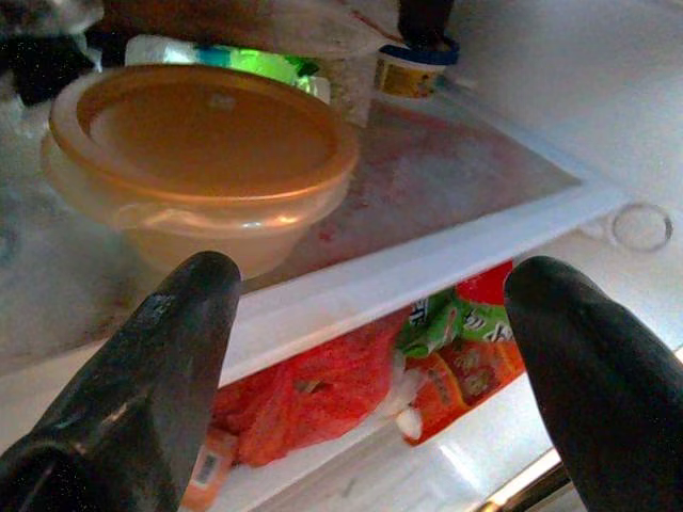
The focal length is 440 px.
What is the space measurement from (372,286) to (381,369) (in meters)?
0.162

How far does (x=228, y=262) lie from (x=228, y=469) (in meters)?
0.280

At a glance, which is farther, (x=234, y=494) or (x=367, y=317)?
(x=234, y=494)

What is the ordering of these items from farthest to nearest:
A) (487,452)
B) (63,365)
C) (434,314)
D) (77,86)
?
(487,452) → (434,314) → (77,86) → (63,365)

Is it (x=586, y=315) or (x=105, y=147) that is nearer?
(x=586, y=315)

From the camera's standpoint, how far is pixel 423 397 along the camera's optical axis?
401 millimetres

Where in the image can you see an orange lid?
(203, 138)

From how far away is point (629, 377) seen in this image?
63 mm

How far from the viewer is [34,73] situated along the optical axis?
0.789 ft

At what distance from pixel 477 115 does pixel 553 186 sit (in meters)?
0.135

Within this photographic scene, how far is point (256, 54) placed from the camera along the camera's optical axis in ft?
0.982

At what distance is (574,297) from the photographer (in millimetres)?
80

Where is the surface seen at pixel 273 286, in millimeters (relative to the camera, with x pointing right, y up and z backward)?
(-32, -14, -194)

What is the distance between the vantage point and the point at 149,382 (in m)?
0.060

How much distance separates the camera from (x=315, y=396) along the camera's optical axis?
34.7 centimetres

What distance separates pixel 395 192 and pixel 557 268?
0.215 meters

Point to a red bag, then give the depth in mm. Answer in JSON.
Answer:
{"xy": [308, 395], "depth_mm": 346}

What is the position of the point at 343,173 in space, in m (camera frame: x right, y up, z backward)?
(-0.001, 0.037, -0.197)

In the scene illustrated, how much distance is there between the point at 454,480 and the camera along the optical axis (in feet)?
2.135
